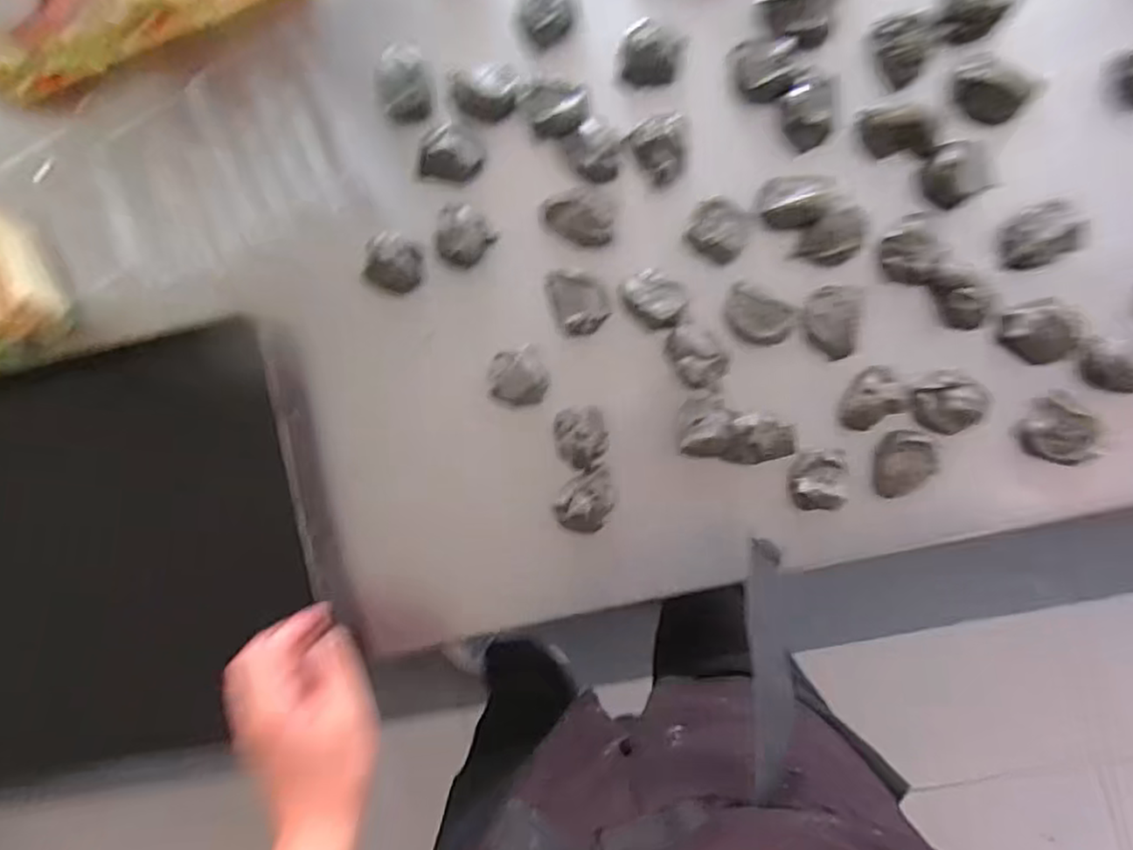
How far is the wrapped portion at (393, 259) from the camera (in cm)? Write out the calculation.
Opposite edges: (393, 233), (393, 294)
True span: about 5.3 cm
Span in pixels = 294 - 233 = 61 px
Focal length: about 690 px
Distance = focal length * true span / span in pixels = 690 * 5.3 / 61 = 60.0 cm
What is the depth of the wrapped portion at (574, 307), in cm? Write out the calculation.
Opposite edges: (548, 303), (610, 303)
True span: about 5.2 cm
Span in pixels = 610 - 548 = 62 px
Distance = focal length * true span / span in pixels = 690 * 5.2 / 62 = 57.9 cm
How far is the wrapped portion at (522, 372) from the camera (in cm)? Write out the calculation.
Opposite edges: (487, 377), (550, 377)
True span: about 5.3 cm
Span in pixels = 550 - 487 = 63 px
Distance = focal length * true span / span in pixels = 690 * 5.3 / 63 = 58.0 cm
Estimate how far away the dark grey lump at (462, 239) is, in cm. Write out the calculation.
Opposite edges: (440, 210), (487, 250)
True span: about 5.3 cm
Span in pixels = sqrt((487 - 440)^2 + (250 - 210)^2) = 62 px
Distance = focal length * true span / span in pixels = 690 * 5.3 / 62 = 59.0 cm
